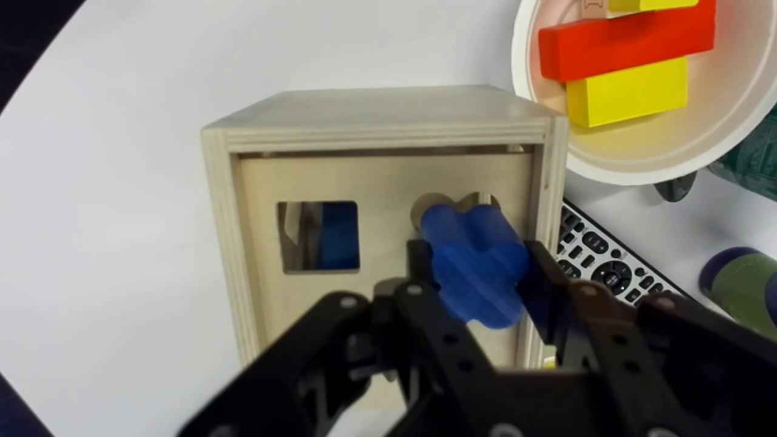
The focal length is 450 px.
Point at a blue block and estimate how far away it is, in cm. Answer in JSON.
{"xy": [476, 273], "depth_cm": 15.7}
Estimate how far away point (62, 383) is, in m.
0.384
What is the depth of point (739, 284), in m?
0.319
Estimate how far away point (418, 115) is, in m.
0.181
